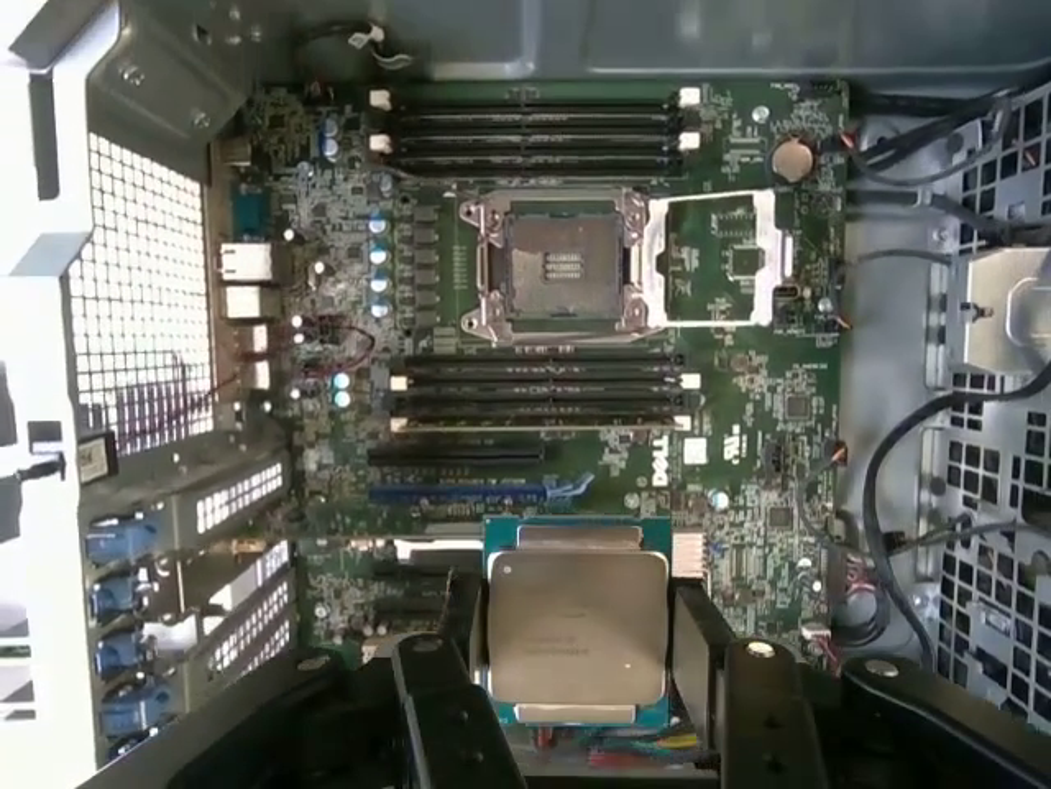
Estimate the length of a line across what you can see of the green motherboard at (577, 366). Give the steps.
True span ~ 28.6 cm
Edges: (279, 371), (837, 362)
Span in pixels = sqrt((837 - 279)**2 + (371 - 362)**2) = 558 px
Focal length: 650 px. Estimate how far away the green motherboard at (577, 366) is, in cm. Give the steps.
Distance from the camera = focal length * true span / span in pixels = 650 * 28.6 / 558 = 33.3 cm
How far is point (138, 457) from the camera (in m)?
0.237
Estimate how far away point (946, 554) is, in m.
0.346
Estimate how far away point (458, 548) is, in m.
0.268
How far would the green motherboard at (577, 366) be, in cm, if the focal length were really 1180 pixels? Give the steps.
Distance from the camera = focal length * true span / span in pixels = 1180 * 28.6 / 558 = 60.5 cm
